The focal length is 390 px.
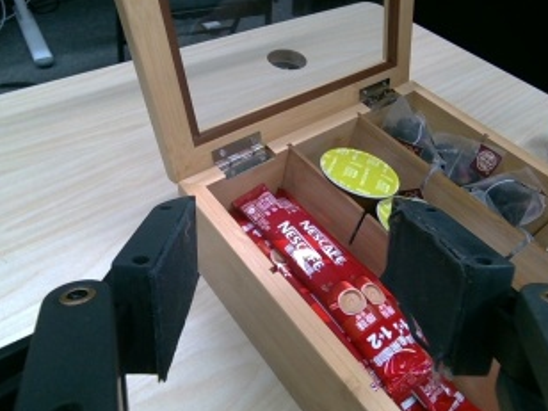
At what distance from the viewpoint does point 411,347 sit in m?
0.198

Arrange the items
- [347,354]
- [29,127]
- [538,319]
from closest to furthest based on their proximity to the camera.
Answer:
[538,319], [347,354], [29,127]

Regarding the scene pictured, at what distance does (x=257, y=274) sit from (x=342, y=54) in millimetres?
187

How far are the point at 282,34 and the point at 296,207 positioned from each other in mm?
117

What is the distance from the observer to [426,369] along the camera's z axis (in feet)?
0.634

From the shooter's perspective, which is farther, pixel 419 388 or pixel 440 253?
pixel 419 388

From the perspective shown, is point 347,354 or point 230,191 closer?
point 347,354

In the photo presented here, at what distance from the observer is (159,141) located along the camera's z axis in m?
0.223

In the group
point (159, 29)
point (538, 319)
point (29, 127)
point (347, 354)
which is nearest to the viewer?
point (538, 319)

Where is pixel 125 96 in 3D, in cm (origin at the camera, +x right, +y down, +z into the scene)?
(-15.5, -11.3, 39.7)

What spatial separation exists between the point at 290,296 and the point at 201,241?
7.9 centimetres

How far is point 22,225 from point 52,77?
142.3 centimetres

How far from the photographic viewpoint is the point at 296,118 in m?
0.271

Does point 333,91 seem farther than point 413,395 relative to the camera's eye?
Yes

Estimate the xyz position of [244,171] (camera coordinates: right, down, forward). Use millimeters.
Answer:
(-19, -22, 246)

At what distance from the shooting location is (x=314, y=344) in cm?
17.5

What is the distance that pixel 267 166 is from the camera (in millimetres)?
259

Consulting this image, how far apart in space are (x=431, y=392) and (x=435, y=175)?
0.443ft

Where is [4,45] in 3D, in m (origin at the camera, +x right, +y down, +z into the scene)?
(-1.107, -0.658, 1.542)

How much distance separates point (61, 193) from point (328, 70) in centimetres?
23.1

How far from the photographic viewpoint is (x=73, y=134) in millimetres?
352

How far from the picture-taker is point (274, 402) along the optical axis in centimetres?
22.5

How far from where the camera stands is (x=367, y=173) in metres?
0.253
